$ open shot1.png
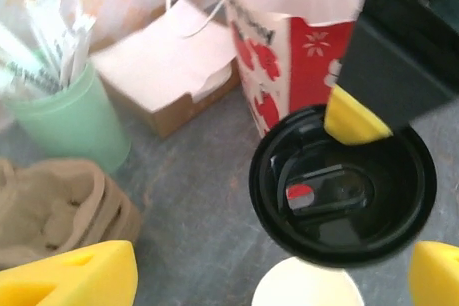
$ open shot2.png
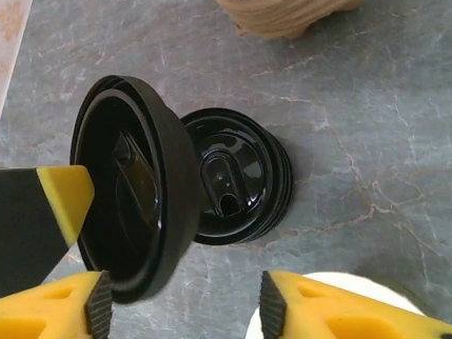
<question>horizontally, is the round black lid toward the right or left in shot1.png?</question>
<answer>right</answer>
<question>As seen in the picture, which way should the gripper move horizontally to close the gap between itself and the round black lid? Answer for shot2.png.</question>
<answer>left</answer>
